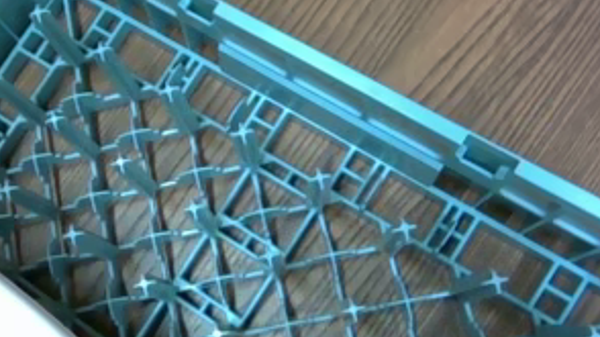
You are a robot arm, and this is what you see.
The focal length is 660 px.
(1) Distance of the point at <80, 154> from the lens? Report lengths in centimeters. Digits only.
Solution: 47.6
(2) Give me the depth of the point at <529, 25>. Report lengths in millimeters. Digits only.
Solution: 503
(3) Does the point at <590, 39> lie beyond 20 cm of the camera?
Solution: yep
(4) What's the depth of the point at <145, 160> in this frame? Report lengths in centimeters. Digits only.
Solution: 47.6
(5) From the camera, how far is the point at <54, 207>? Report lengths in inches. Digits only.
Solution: 18.2
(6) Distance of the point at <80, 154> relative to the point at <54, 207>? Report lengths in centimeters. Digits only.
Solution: 4.5
